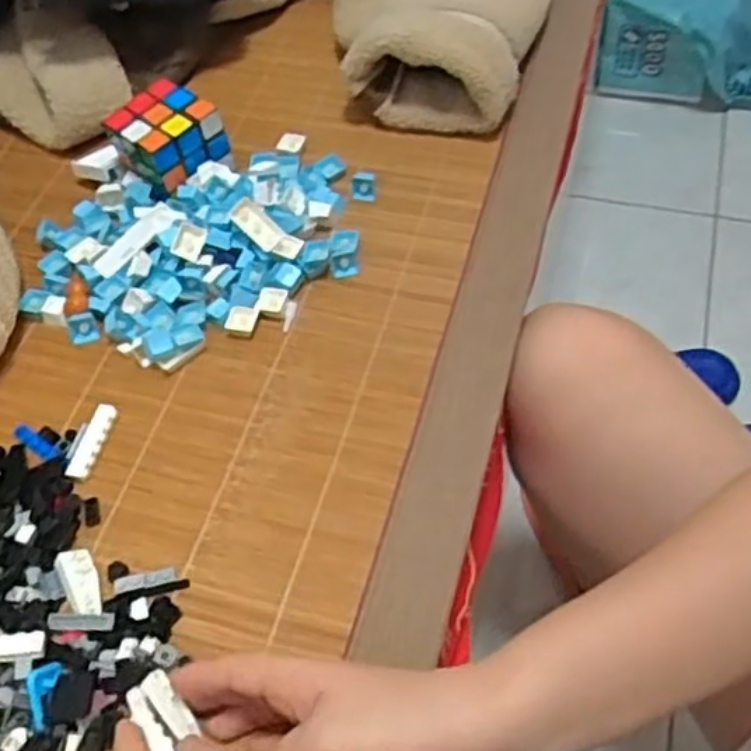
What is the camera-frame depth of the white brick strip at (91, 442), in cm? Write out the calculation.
Edges: (107, 404), (71, 478)
Actual size parallel to the image plane: about 4.9 cm
Size in the image = sqrt((107 - 71)^2 + (478 - 404)^2) = 82 px
Focal length: about 850 px
Distance from the camera = focal length * actual size / size in the image = 850 * 4.9 / 82 = 50.8 cm
